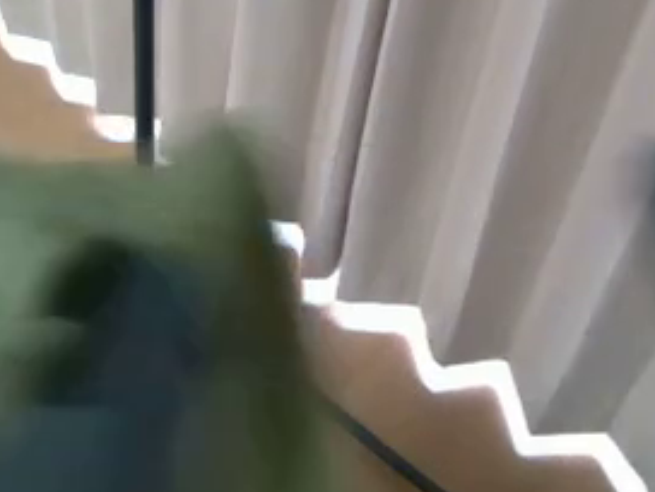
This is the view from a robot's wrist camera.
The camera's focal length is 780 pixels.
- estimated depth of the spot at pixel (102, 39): 129.1 cm
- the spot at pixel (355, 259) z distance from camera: 118.6 cm
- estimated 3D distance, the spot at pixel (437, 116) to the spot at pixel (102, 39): 62.6 cm
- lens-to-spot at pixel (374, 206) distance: 110.4 cm
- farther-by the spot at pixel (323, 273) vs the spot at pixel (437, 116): 31.3 cm
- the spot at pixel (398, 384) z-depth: 113.0 cm
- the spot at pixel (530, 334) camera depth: 110.7 cm
